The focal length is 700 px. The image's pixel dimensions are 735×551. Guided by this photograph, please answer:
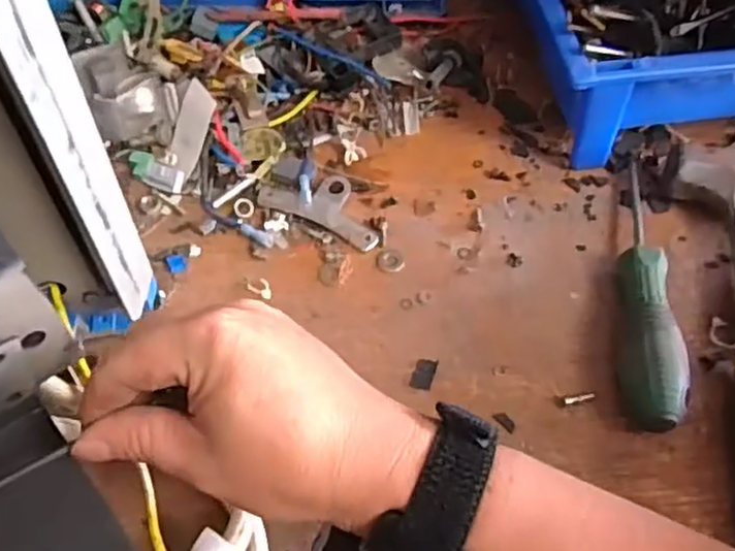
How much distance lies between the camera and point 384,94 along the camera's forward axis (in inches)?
20.40

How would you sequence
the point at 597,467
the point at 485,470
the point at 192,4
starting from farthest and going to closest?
the point at 192,4 > the point at 597,467 > the point at 485,470

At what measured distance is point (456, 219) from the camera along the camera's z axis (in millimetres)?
460

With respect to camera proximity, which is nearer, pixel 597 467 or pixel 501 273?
pixel 597 467

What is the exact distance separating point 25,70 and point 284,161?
0.231 meters

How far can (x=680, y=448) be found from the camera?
1.235ft

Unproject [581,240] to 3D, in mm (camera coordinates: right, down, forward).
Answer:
(137, -22, 449)

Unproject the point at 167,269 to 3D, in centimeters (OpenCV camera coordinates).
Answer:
(-12.5, -0.4, 44.1)

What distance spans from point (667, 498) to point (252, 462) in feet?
0.768

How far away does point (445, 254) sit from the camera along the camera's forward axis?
1.460 feet

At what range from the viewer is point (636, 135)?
494 millimetres

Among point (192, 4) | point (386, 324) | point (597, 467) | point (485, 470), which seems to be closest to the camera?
point (485, 470)

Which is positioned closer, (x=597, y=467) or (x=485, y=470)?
(x=485, y=470)

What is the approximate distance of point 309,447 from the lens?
0.760ft

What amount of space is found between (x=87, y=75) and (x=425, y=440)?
0.319 meters

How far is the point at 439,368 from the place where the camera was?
0.405 m

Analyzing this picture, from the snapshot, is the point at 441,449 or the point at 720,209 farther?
the point at 720,209

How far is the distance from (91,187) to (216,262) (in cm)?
13.3

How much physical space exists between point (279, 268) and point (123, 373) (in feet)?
0.659

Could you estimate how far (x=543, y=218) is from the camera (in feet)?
1.506

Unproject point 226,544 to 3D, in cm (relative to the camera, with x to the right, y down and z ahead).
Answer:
(-6.4, 12.3, 32.1)

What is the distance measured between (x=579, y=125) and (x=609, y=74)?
0.041 metres

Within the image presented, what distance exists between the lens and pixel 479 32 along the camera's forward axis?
1.832ft
